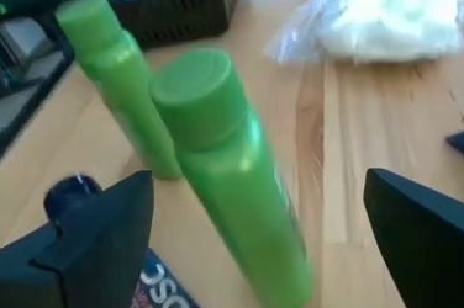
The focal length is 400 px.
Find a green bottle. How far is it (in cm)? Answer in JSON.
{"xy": [214, 125], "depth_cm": 9.8}
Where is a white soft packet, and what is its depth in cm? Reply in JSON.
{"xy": [384, 21], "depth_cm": 21.7}
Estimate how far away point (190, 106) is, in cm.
9.4
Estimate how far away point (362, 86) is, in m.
0.222
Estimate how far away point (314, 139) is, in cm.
20.3
